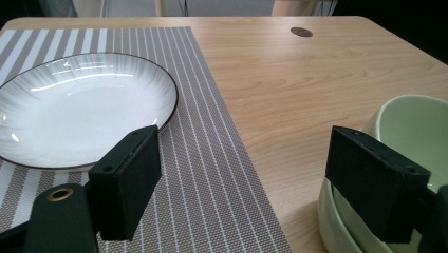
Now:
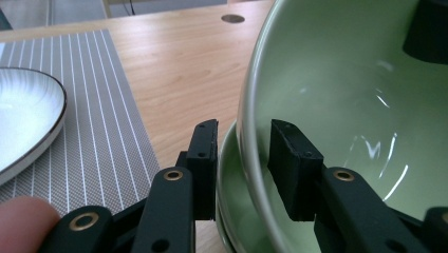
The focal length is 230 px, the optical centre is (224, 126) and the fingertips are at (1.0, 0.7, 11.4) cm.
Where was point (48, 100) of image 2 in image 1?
[155, 86]
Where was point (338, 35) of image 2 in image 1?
out of view
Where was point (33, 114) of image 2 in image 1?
[142, 97]
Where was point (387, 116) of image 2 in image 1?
out of view
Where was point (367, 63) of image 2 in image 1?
out of view
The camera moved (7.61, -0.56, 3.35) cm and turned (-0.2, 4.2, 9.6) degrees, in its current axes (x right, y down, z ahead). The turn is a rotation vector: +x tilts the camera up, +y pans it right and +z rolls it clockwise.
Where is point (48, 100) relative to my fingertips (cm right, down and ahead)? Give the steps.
Match in image 1: (155, 86)
Lens distortion: small
Without the rotation = (155, 86) rotated by (0.2, -4.2, -9.6) degrees = (130, 98)
Disparity in x = 130 − 48 = 82 px
Pixels from centre = 130 − 224 = -94 px
Depth = (focal length × move right − pixels from centre × move ahead) ÷ disparity = (230 × 7.61 − (-94) × 3.35) ÷ 82 = (1750.3 − (-314.9)) ÷ 82 = 2065.2 ÷ 82 = 25.2 cm
Right of the camera ≈ -19.5 cm
Down from the camera ≈ -2.9 cm
From the fingertips = (right, down, depth) − fingertips = (-19.5, -2.9, 25.2) − (1.0, 0.7, 11.4) = (-20.5, -3.6, 13.8) cm
Between the fingers? no
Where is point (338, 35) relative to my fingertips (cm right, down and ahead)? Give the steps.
Match in image 1: out of view, so can't triangulate
Depth by eye ≈ 12.1 cm
Right of the camera ≈ 6.1 cm
Down from the camera ≈ -4.9 cm
From the fingertips = (right, down, depth) − fingertips = (6.1, -4.9, 12.1) − (1.0, 0.7, 11.4) = (5.1, -5.6, 0.7) cm
Between the fingers? no
